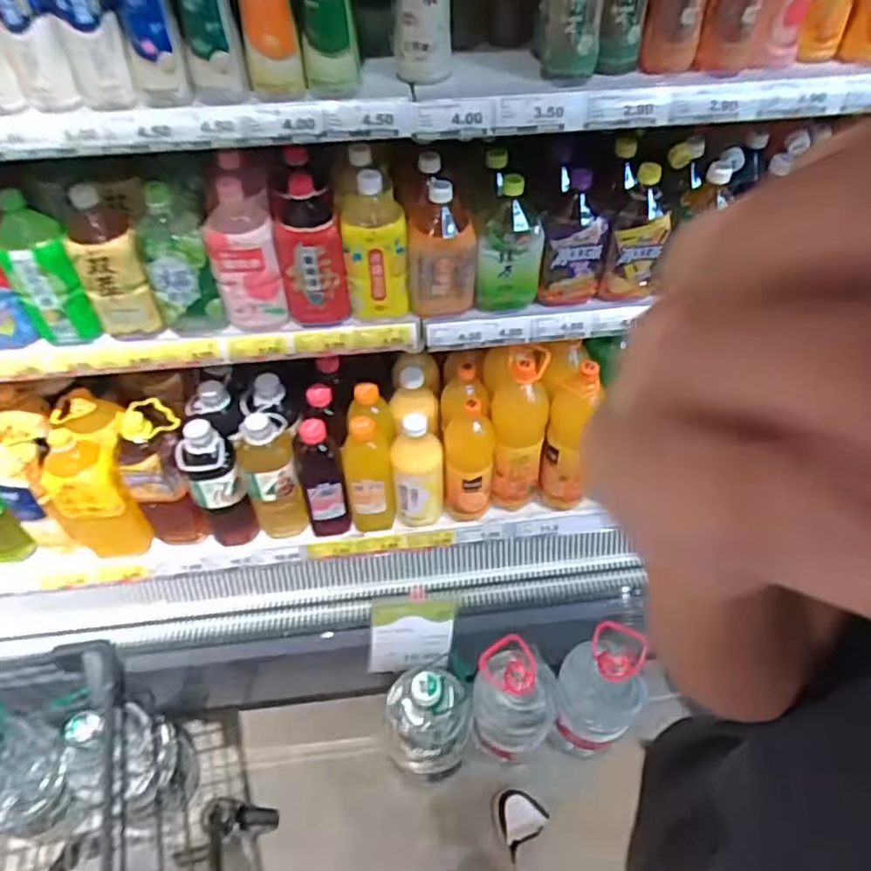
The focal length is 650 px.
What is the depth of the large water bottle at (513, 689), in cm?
121.7
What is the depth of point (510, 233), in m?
0.882
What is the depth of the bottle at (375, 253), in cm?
90.1
